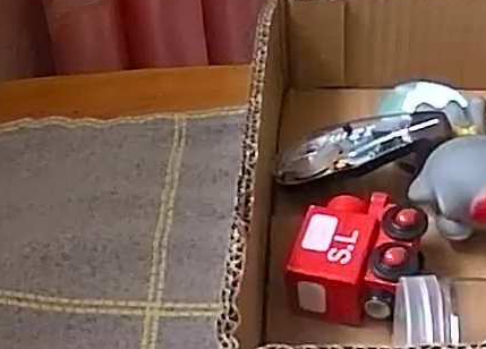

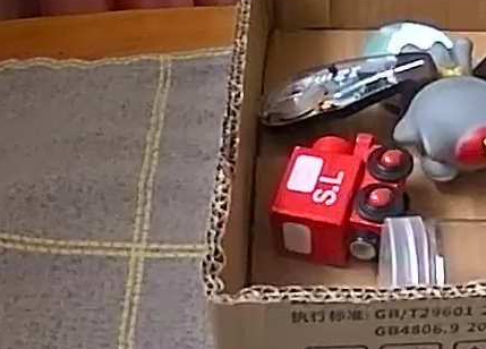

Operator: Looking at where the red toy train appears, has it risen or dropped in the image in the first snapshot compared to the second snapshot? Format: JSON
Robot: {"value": "dropped"}
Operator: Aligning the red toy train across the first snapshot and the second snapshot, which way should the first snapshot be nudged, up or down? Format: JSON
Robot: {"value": "up"}
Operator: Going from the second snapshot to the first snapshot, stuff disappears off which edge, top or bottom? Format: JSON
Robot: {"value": "bottom"}
